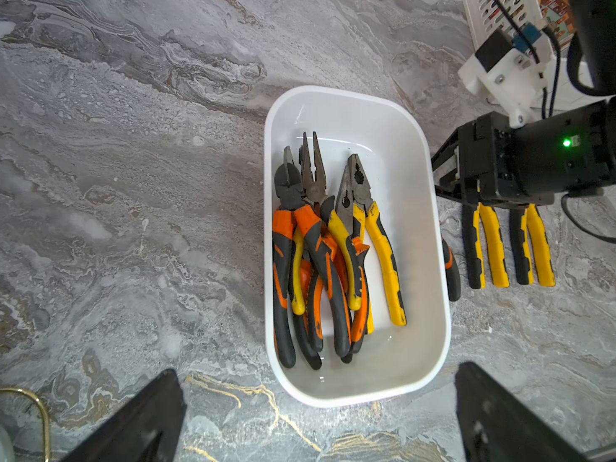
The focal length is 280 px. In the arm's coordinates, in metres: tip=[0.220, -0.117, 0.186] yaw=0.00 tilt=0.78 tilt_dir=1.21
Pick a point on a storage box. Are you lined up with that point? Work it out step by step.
Storage box: pixel (359, 395)
Going straight down, the gripper lands at: (268, 333)
Gap right in the image ≈ 0.069 m
Gap up in the image ≈ -0.044 m
Image right, in the arm's axes = (cos(yaw), sin(yaw)) = (cos(0.00), sin(0.00)) = (1.000, 0.000)
Image up, in the arm's axes = (-sin(yaw), cos(yaw)) = (0.000, 1.000)
Move = gap right · image right + gap up · image up = 0.069 · (1.000, 0.000) + (-0.044) · (0.000, 1.000) = (0.069, -0.044) m
New position = tip + move = (0.220, -0.117) + (0.069, -0.044) = (0.289, -0.161) m
Distance to move = √(0.069² + (-0.044)²) = 0.082 m
Lined up (within 0.02 m)? 0.082 ≥ 0.02, so no
